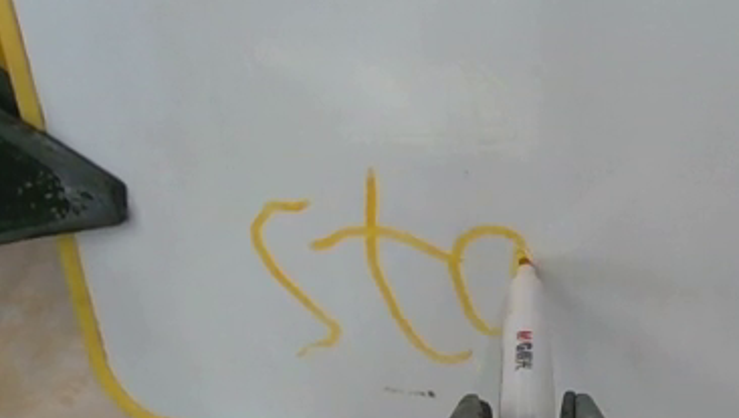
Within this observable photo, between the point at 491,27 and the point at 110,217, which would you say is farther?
the point at 110,217

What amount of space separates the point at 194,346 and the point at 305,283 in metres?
0.05

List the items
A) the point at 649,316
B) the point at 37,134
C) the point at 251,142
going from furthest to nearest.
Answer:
the point at 37,134 → the point at 251,142 → the point at 649,316

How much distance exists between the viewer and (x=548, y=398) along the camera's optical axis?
0.473 ft

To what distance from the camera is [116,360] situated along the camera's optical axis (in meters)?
0.29

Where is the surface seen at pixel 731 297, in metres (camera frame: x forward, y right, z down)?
(0.197, 0.087, 0.021)

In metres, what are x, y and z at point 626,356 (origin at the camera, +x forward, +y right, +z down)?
(0.215, 0.066, 0.038)

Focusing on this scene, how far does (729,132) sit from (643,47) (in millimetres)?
27

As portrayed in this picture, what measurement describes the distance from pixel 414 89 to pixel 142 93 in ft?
0.25

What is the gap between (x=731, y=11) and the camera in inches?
6.92

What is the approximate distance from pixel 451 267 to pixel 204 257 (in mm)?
73

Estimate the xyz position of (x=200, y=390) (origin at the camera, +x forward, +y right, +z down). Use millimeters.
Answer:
(278, -50, 56)

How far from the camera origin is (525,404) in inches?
5.48

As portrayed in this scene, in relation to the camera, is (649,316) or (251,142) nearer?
(649,316)

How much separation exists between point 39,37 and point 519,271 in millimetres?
139

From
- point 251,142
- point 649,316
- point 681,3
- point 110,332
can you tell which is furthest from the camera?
point 110,332

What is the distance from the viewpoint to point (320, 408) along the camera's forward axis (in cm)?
26.2

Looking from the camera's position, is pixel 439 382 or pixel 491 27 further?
pixel 439 382

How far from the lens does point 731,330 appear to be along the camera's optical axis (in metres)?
0.20

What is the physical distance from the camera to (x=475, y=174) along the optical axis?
21.5cm

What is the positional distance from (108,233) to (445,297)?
101 millimetres

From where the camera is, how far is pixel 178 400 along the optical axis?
0.28 m

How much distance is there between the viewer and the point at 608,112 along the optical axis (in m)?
0.20
